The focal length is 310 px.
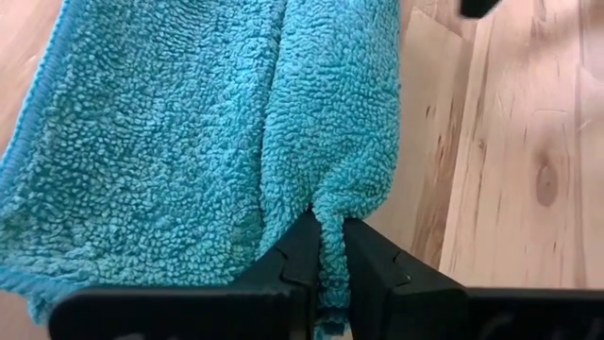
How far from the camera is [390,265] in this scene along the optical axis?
0.219 ft

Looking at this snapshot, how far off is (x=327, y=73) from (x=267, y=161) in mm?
39

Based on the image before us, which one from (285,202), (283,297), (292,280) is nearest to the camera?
(283,297)

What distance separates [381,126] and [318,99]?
24mm

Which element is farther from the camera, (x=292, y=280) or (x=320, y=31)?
(x=320, y=31)

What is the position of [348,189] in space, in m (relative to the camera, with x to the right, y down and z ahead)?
(0.014, 0.005, 0.097)

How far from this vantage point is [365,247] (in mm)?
75

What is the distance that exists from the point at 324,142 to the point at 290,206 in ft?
0.079

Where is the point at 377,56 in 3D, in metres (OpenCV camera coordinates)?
(0.027, -0.044, 0.114)

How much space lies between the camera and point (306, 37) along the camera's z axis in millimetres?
109

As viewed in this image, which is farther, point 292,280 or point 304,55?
point 304,55

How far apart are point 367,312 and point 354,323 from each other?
0.044 ft

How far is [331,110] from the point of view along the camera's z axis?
0.340 ft

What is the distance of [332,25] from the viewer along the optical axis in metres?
0.110

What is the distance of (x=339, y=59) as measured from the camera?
109 millimetres

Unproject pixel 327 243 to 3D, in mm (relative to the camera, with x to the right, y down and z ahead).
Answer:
(6, 20, 88)

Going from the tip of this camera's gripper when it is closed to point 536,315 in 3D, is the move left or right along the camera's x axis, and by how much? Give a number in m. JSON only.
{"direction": "right", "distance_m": 0.018}

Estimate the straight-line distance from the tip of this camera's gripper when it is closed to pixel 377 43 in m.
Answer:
0.070

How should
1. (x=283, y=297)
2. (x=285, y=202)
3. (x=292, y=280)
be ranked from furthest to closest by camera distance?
(x=285, y=202), (x=292, y=280), (x=283, y=297)

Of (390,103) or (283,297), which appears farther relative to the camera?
(390,103)

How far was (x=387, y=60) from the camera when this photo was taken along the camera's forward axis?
11.5 centimetres

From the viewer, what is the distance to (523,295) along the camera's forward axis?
0.036m

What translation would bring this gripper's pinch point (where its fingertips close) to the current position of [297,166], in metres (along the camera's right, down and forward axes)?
(-0.012, -0.021, -0.014)

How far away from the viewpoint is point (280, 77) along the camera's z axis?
104mm
